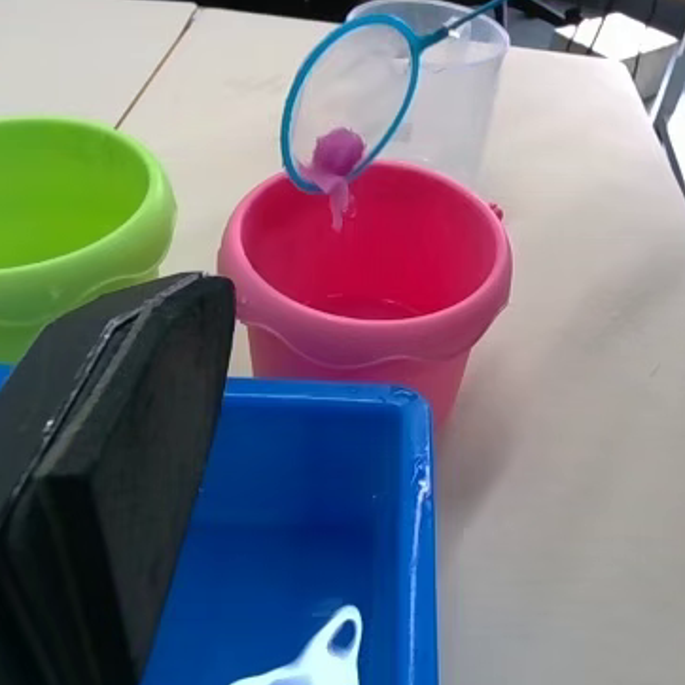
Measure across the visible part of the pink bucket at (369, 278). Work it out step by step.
Physical span ~ 10.6 cm
Edges: (222, 241), (498, 312)
Span in pixels = sqrt((498 - 222)**2 + (312 - 241)**2) = 285 px
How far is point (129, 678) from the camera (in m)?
0.066
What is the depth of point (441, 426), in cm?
33.4
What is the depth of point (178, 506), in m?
0.076
